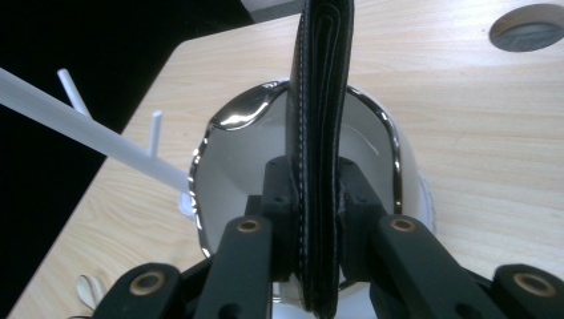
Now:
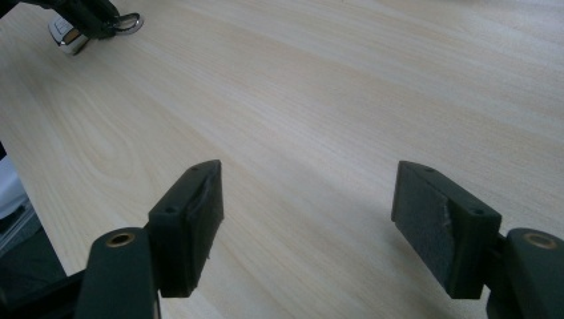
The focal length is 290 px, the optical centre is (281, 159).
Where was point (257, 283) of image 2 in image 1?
out of view
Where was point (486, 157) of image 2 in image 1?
out of view
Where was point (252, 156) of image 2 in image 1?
out of view
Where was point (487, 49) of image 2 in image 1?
out of view
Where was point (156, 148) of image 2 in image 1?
out of view
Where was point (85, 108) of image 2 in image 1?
out of view
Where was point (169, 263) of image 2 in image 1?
on the gripper
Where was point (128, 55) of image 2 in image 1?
out of view
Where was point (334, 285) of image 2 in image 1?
out of view
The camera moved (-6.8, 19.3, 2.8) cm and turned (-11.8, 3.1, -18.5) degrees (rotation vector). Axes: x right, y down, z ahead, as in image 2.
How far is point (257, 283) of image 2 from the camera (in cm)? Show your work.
Same point in image 1: out of view, so can't triangulate
Depth ≈ 13.2 cm
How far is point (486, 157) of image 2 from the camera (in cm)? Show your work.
Same point in image 1: out of view, so can't triangulate
Depth ≈ 12.5 cm
